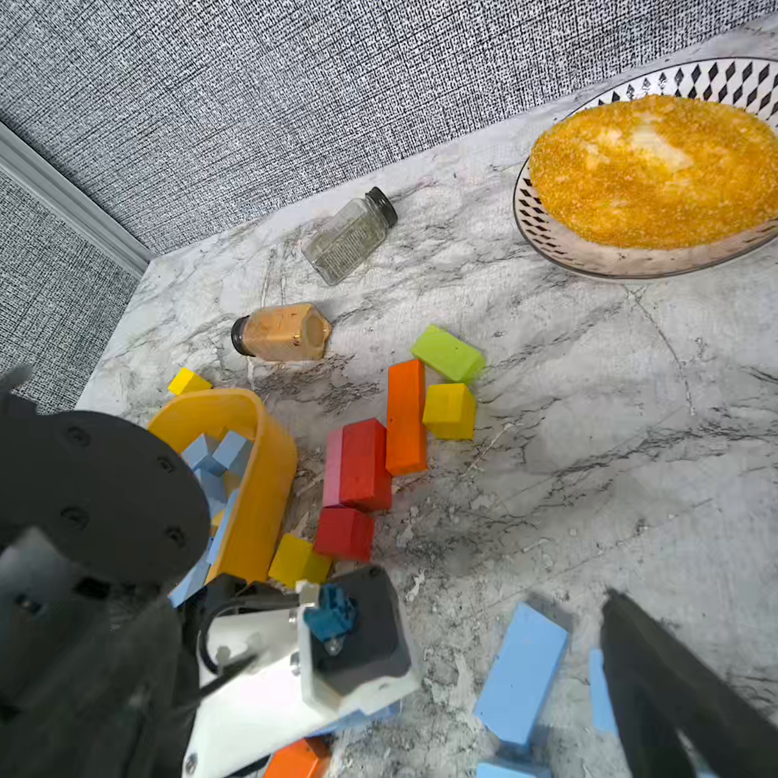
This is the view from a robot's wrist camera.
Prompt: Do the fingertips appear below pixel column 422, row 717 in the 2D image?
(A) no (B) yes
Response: A

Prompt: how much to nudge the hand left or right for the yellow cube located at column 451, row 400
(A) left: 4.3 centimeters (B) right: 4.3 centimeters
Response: B

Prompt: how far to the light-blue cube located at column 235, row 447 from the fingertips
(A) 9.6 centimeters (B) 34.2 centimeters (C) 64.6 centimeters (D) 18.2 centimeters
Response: B

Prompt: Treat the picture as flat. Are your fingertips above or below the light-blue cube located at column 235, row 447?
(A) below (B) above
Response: A

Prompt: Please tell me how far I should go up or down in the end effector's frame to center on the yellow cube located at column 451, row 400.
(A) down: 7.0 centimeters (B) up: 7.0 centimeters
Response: A

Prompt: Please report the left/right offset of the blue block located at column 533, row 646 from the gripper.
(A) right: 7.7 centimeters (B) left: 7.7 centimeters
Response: A

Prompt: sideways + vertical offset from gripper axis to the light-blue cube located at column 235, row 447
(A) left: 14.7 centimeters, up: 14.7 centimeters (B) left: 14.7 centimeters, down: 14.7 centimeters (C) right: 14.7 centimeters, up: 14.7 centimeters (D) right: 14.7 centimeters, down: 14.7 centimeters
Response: B

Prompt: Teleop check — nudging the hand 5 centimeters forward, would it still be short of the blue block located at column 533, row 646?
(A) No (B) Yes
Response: B

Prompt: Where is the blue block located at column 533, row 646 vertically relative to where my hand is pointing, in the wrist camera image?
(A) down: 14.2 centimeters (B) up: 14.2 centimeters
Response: A

